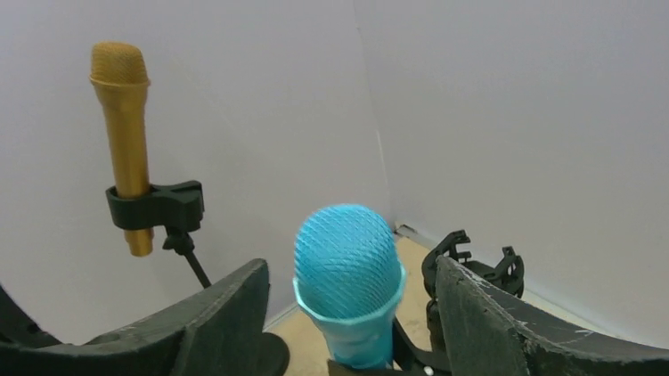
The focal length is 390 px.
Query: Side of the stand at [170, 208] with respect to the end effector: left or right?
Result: left
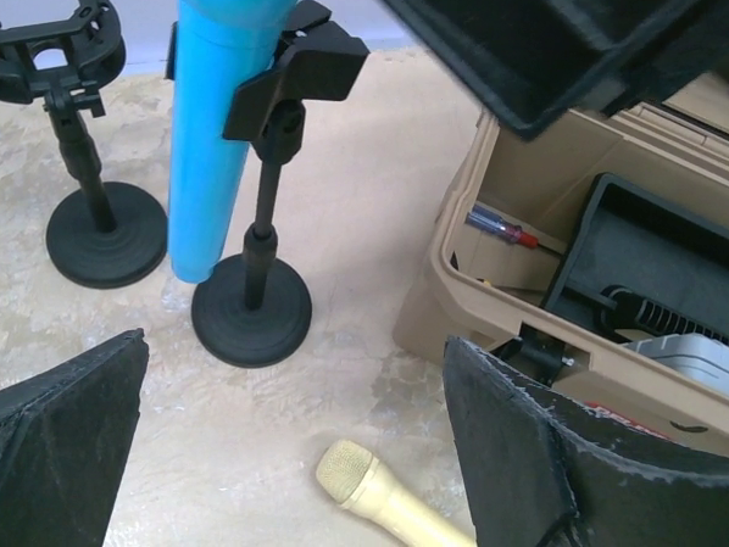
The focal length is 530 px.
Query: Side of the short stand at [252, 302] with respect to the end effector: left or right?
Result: left
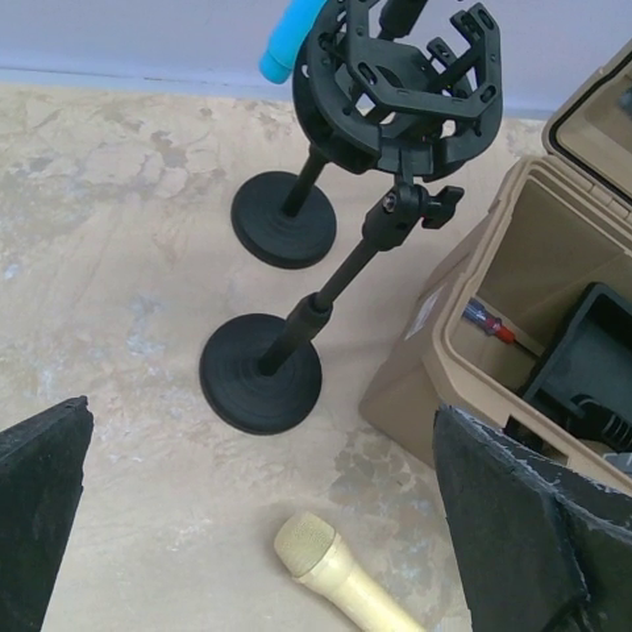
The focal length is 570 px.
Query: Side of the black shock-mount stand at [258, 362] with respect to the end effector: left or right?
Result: left
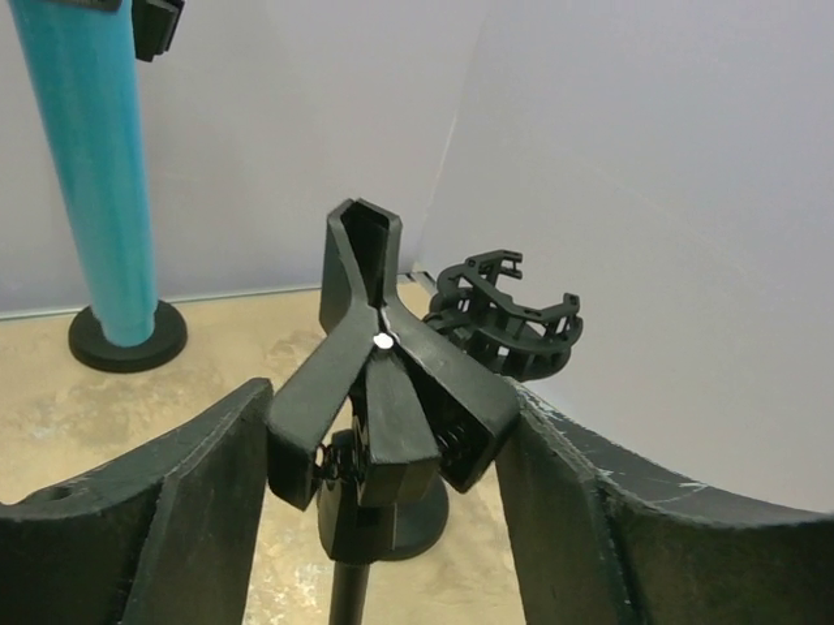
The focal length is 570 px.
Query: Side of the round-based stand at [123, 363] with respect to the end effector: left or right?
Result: left
